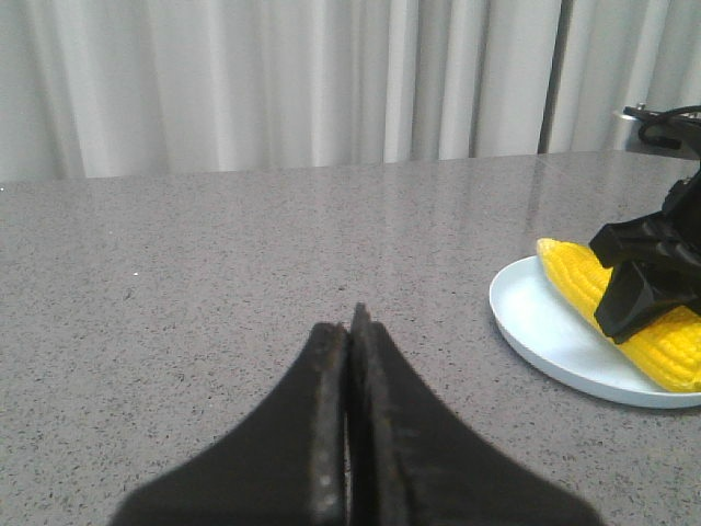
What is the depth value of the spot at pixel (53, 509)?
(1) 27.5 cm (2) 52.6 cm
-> 1
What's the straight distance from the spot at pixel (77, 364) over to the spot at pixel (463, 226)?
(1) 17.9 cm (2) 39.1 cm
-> 2
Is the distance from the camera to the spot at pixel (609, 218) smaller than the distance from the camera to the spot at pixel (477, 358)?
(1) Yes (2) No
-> 2
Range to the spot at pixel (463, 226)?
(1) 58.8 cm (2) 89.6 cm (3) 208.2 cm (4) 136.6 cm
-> 1
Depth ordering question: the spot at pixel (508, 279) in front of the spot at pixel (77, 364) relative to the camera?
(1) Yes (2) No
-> 2
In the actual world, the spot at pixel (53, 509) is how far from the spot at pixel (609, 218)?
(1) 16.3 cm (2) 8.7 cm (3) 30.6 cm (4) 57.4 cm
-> 4
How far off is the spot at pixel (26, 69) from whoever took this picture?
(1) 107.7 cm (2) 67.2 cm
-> 2
